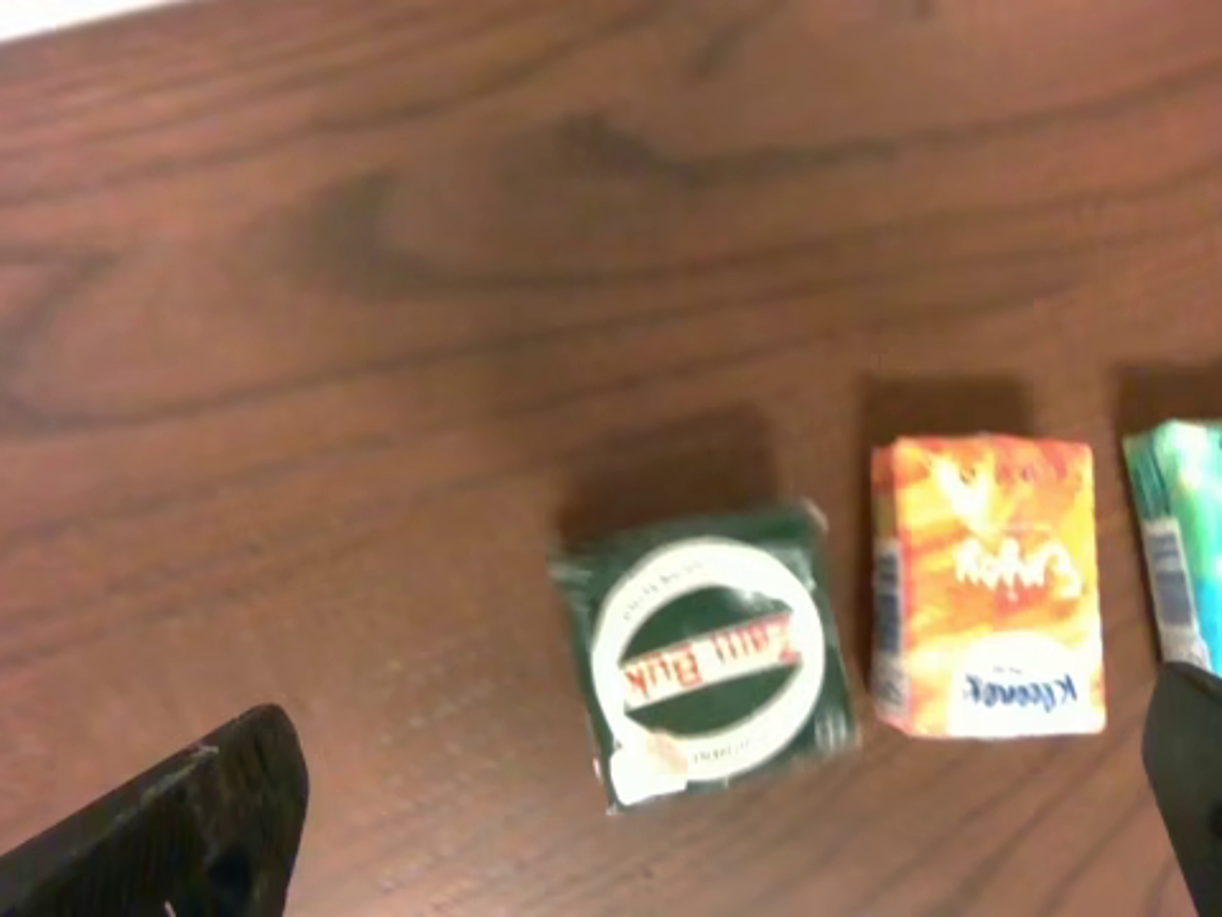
### For the orange pack at column 989, row 661 to be deleted by the crop, which half of the frame should be trimmed off, right or left?
Right.

### If the photo were cut vertically halfway between the orange pack at column 989, row 661 and the green pack at column 703, row 632, would the orange pack at column 989, row 661 be on the right or left piece?
Right.

